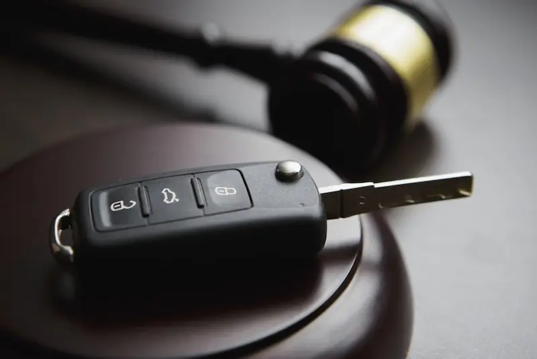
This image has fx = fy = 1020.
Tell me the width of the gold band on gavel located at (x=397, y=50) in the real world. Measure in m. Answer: 0.019 meters.
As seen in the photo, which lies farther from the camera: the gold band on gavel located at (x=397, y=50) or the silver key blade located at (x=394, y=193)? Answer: The gold band on gavel.
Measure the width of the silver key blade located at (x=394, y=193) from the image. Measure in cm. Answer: 0.7 centimeters.
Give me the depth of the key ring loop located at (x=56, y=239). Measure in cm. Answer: 28.0 centimeters.
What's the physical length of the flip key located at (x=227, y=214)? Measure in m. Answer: 0.116 meters.
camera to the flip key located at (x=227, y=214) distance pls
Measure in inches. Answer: 10.9 inches.
